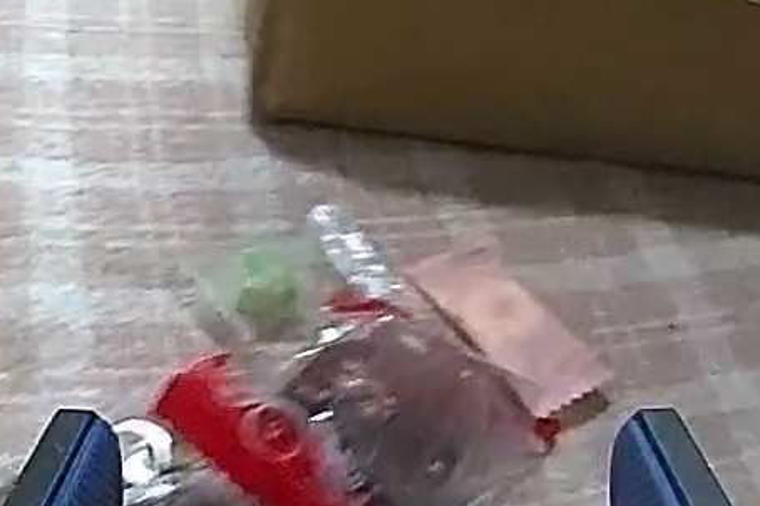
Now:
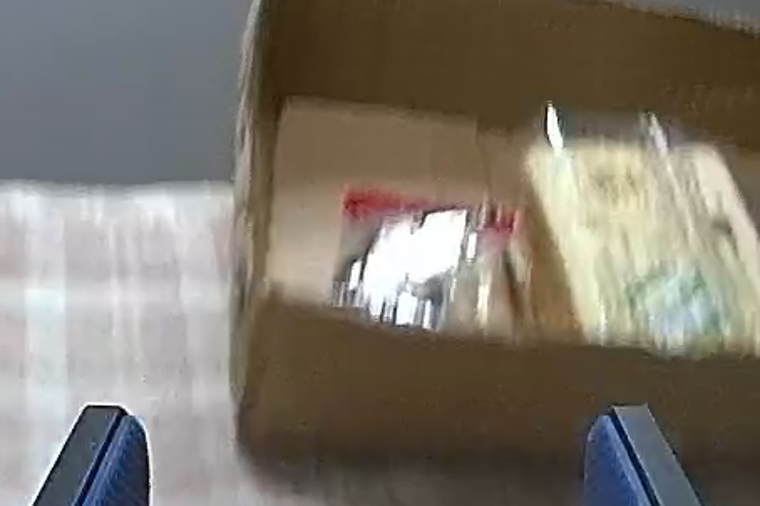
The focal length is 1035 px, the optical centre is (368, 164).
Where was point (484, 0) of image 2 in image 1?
out of view
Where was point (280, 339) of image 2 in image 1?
out of view
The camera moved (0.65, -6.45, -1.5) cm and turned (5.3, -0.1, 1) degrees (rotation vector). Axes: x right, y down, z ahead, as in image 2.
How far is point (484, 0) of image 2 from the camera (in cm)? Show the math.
In image 1: out of view, so can't triangulate
Depth by eye ~ 37.6 cm
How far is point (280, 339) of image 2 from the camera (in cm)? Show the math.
In image 1: out of view, so can't triangulate
Depth by eye ~ 24.3 cm
